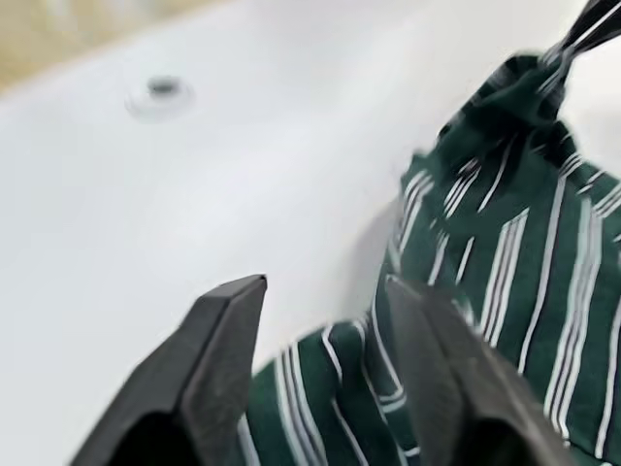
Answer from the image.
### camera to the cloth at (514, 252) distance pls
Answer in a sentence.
I'd say 6.4 in.

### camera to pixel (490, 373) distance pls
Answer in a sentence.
I'd say 2.3 in.

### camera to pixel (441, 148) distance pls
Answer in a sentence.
I'd say 7.7 in.

